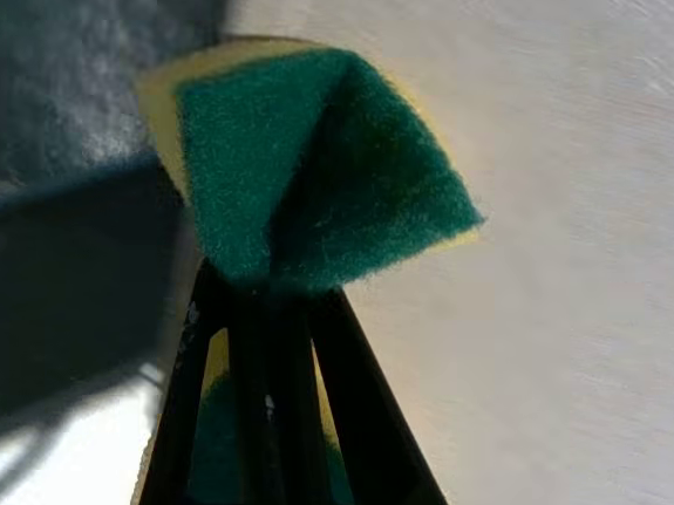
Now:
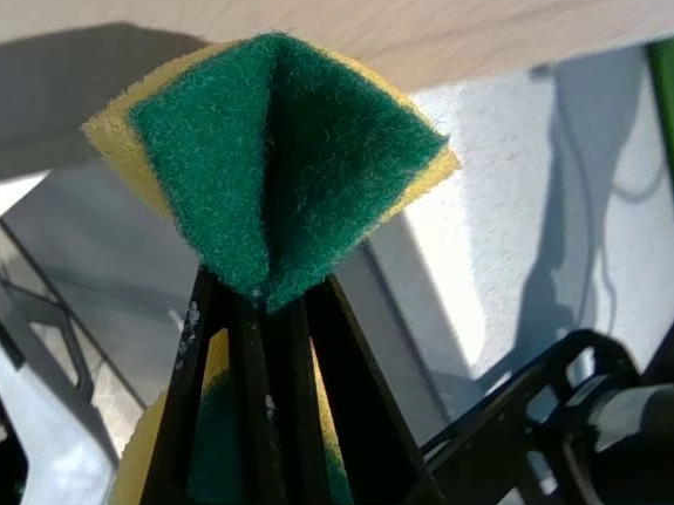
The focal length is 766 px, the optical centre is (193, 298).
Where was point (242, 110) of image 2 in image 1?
moved
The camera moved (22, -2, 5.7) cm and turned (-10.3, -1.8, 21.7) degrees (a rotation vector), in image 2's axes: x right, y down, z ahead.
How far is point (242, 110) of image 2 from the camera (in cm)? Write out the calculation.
In image 1: it moved, so can't triangulate
Depth ≈ 11.5 cm
